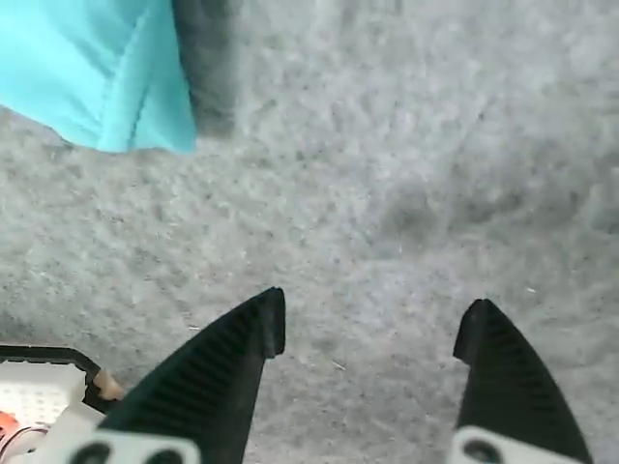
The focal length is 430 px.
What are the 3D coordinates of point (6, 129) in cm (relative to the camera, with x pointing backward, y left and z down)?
(-15.4, 11.1, -3.7)

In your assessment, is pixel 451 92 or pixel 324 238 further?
pixel 324 238

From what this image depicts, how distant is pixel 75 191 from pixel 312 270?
9.4 cm

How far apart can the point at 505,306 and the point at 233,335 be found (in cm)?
10.4

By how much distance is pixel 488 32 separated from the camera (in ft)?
0.361

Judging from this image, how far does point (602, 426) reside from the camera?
191 mm

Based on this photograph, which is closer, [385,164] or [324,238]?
[385,164]

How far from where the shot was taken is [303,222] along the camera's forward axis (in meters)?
0.155

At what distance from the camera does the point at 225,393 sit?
0.296 feet

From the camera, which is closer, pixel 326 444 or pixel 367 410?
pixel 367 410

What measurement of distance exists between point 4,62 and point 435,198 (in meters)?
0.126

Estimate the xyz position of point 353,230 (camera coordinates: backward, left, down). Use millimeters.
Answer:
(-153, -12, -1)

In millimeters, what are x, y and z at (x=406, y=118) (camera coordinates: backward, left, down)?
(-126, -25, -33)

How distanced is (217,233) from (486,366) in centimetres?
10.7

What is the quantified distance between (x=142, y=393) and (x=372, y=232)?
3.58 inches

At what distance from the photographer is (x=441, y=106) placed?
0.123m

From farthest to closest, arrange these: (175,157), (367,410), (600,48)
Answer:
1. (367,410)
2. (175,157)
3. (600,48)

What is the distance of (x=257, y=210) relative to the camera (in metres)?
0.155

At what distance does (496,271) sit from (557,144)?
0.158ft

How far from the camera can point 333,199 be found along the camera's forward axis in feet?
0.483

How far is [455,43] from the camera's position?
0.113 metres

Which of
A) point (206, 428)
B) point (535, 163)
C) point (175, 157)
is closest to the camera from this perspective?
point (206, 428)

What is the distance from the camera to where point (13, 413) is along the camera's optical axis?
9.76 inches
